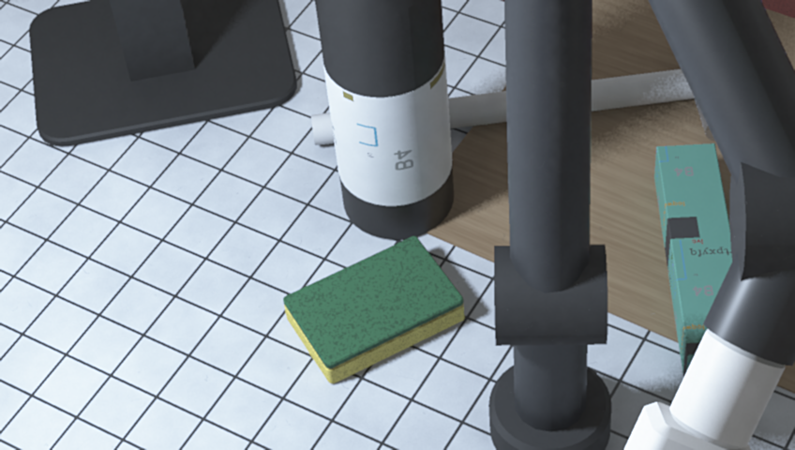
How far into the scene is the box seen at <692, 236>, counting from the camera?
Answer: Estimated at 1.23m.
What's the straight distance from the box seen at <692, 236> over to the sponge seen at <373, 308>?
Answer: About 0.24m.
I'd like the distance from the camera to the sponge seen at <373, 308>.
Answer: Maybe 1.23m.
Give the depth of point <263, 432> relative to the camera.
Answer: Maybe 1.19m.
Estimate depth: point <151, 1>.
Answer: Point <151, 1> sits about 1.36m away.
